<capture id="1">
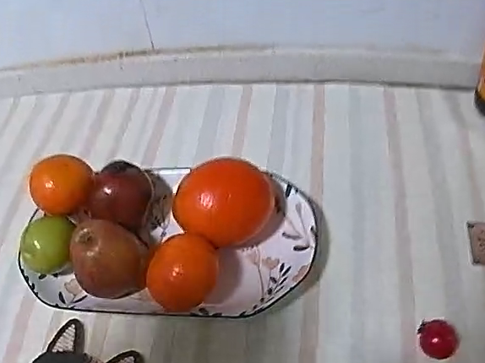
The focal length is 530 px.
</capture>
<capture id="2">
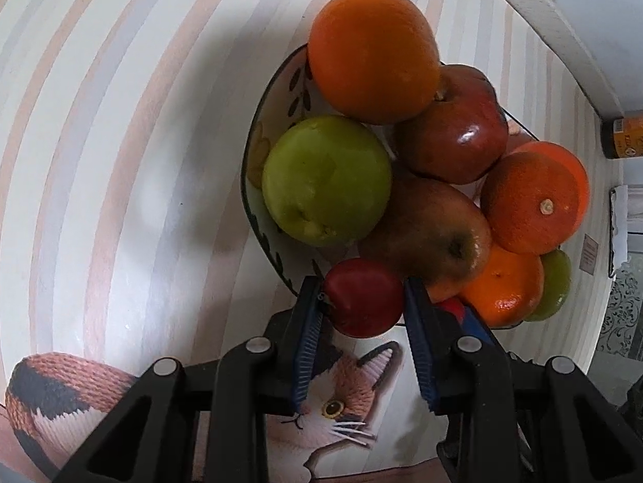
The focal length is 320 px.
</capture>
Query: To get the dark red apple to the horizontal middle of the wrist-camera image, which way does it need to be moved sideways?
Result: left
